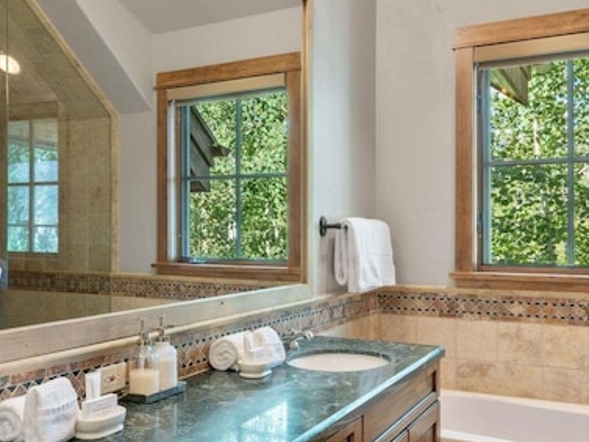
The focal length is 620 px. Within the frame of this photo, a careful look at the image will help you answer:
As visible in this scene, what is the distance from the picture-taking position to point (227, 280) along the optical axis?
7.02 feet

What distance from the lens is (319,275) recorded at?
2.72 metres

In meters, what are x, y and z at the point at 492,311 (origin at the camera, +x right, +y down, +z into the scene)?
(1.00, 0.46, 3.22)

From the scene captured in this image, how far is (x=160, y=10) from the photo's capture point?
1963 mm

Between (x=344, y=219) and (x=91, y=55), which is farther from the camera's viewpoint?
(x=344, y=219)

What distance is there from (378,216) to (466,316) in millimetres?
707

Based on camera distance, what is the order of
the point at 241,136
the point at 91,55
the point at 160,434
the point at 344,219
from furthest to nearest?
the point at 344,219 > the point at 241,136 > the point at 91,55 > the point at 160,434

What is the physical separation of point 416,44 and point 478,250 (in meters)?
1.15

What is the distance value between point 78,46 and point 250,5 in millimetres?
929

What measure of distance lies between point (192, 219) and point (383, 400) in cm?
84

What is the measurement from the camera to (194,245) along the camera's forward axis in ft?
6.68

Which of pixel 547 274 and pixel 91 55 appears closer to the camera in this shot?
pixel 91 55

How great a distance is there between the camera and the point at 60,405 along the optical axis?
3.77 feet

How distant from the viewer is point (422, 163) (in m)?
3.42

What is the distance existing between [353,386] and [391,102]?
217cm

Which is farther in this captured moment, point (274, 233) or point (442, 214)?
point (442, 214)

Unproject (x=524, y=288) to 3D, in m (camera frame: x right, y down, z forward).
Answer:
(1.13, 0.34, 3.17)

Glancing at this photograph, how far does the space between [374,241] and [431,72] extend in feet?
3.45

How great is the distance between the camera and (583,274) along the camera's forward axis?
10.2ft

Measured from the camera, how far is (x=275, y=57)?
8.10ft

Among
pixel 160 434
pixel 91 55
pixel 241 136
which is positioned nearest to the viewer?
pixel 160 434

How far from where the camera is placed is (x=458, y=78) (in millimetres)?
3357

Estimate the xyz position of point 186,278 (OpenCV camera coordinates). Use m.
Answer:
(-0.34, 0.18, 1.94)
